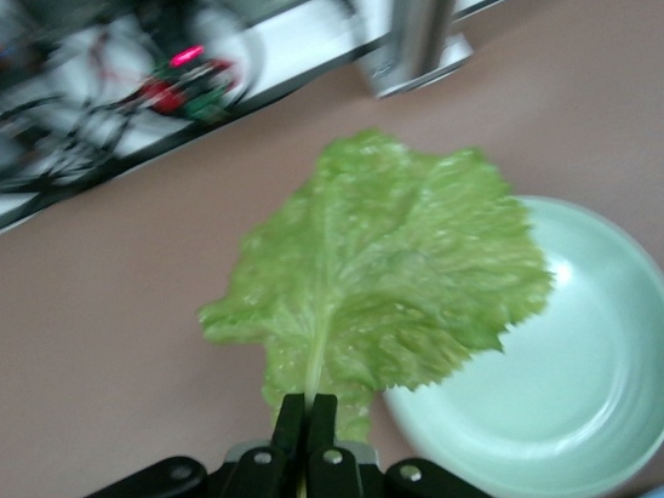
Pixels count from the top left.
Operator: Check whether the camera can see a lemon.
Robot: no
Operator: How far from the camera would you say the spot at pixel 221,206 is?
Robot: 14.4 inches
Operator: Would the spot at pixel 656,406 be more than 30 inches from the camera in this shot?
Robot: no
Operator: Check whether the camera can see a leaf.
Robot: yes
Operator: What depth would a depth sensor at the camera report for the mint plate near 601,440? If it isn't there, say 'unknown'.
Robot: 11.6 inches
